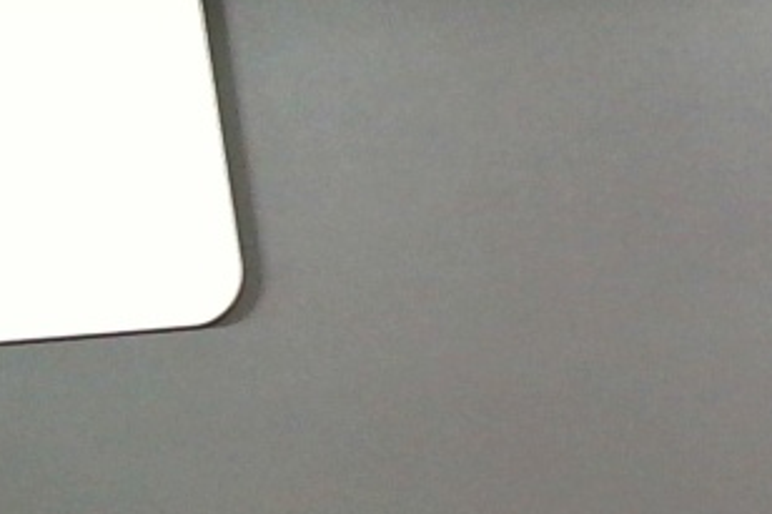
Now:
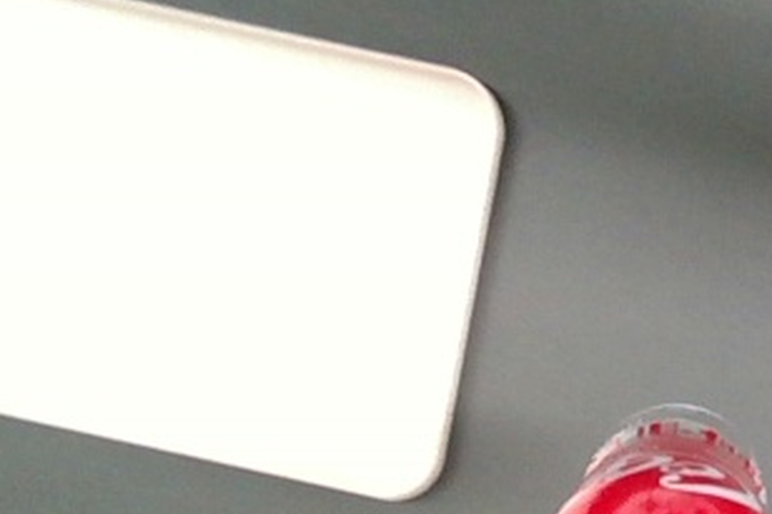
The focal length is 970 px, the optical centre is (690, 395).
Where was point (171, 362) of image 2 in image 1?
out of view
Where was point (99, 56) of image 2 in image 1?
out of view
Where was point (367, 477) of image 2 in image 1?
[183, 310]
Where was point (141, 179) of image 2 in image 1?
out of view
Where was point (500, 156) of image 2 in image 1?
out of view
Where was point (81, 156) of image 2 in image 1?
out of view
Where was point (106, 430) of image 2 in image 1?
out of view
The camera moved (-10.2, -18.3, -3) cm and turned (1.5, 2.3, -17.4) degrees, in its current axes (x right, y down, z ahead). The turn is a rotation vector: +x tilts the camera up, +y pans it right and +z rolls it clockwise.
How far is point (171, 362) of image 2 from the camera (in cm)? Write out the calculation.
Same point in image 1: out of view, so can't triangulate
Depth ≈ 60.1 cm
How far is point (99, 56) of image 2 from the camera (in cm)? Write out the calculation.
Same point in image 1: out of view, so can't triangulate
Depth ≈ 57.8 cm
